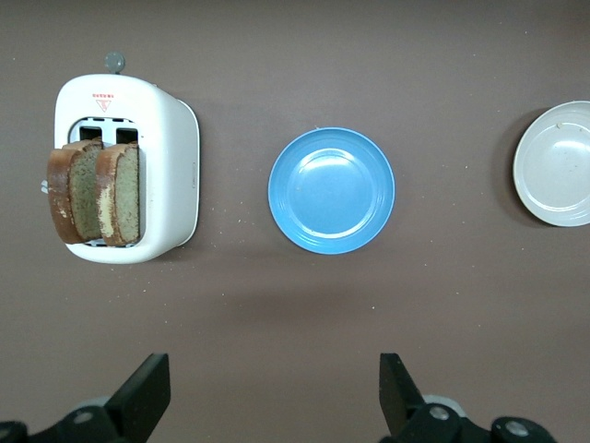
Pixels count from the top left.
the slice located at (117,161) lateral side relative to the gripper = left
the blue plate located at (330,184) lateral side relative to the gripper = right
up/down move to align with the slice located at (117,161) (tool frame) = up: 10.8 centimeters
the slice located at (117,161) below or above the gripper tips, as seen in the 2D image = above
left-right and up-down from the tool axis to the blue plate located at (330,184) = right: 6.1 centimeters / up: 9.2 centimeters
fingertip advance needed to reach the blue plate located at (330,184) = 42.1 centimeters
